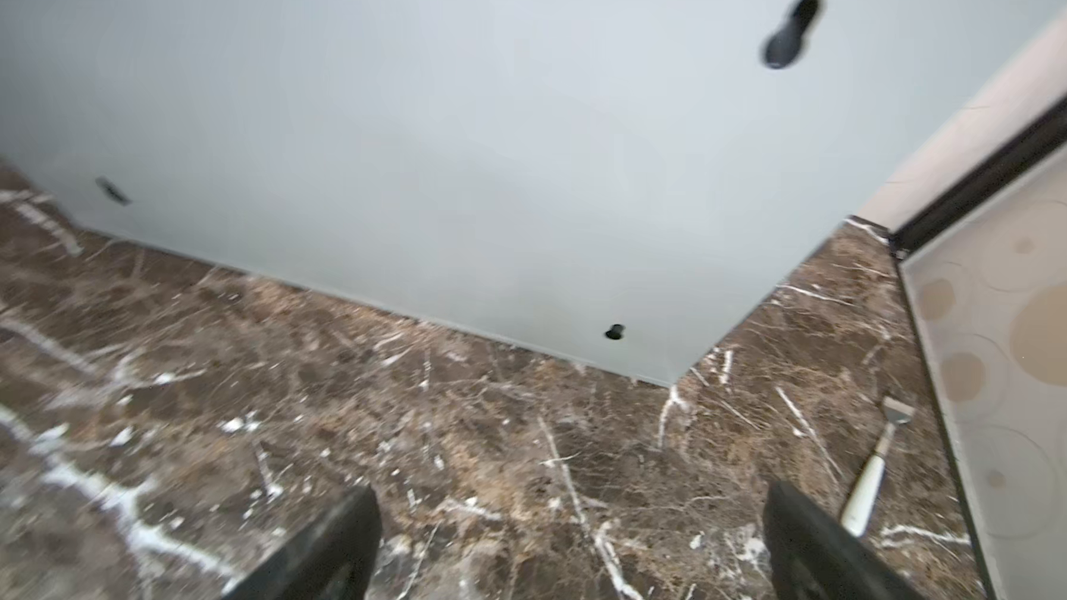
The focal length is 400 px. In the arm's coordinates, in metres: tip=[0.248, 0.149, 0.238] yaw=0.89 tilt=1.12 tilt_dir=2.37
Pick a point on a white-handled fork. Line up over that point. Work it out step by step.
White-handled fork: at (865, 481)
Going straight down, the gripper lands at: (507, 567)
Gap right in the picture: about 0.309 m
Gap up in the picture: about 0.059 m
Picture right, in the arm's axes = (cos(yaw), sin(yaw)) = (cos(0.89), sin(0.89)) = (0.629, 0.777)
Picture up, in the arm's axes = (-sin(yaw), cos(yaw)) = (-0.777, 0.629)
Move = gap right * picture right + gap up * picture up = 0.309 * (0.629, 0.777) + 0.059 * (-0.777, 0.629) = (0.149, 0.277) m
Target = tip + move = (0.248, 0.149) + (0.149, 0.277) = (0.397, 0.426) m
Length of the move = sqrt(0.149^2 + 0.277^2) = 0.315 m
Lined up already (within 0.02 m)? 0.315 >= 0.02, so no
